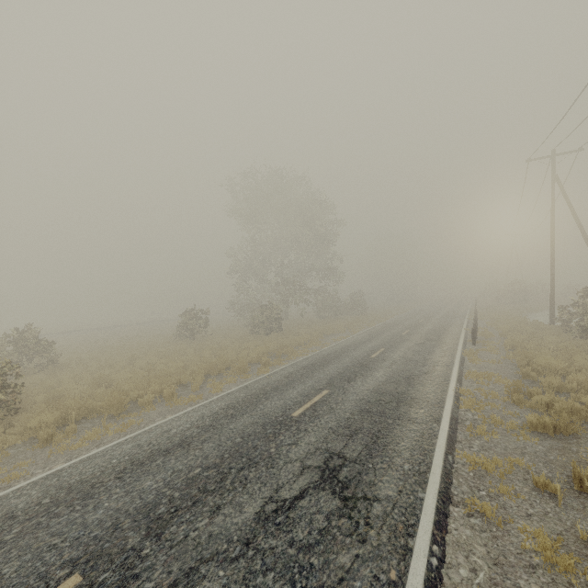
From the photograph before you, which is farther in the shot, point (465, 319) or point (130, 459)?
point (465, 319)

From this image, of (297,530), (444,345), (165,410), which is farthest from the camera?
(444,345)

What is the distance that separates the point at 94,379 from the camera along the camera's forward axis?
47.4 ft

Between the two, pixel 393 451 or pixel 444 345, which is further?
pixel 444 345

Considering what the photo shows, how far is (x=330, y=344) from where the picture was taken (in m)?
20.0

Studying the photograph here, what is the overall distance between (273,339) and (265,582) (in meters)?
18.4

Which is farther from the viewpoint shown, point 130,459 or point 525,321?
point 525,321

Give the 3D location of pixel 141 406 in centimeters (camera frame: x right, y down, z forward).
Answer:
(-545, 403, 1054)

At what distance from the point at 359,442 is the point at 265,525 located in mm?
2917

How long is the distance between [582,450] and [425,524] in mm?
4451

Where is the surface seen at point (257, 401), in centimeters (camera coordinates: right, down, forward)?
(-117, 347, 946)

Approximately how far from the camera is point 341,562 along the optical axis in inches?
146

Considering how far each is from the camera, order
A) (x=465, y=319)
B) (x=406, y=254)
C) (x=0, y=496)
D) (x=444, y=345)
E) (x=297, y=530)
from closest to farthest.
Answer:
1. (x=297, y=530)
2. (x=0, y=496)
3. (x=444, y=345)
4. (x=465, y=319)
5. (x=406, y=254)

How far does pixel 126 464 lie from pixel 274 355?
39.3ft

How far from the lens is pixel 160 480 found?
5.57 meters

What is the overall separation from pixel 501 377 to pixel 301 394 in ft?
25.0

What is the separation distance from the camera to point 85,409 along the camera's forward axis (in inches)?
384

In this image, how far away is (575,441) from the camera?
645 centimetres

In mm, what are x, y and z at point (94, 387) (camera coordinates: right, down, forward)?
(-8523, 3977, 12539)

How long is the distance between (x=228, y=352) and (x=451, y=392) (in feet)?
41.9

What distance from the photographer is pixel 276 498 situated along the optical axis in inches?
192

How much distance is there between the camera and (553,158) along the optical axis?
20078 mm

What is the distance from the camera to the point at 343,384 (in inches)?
415
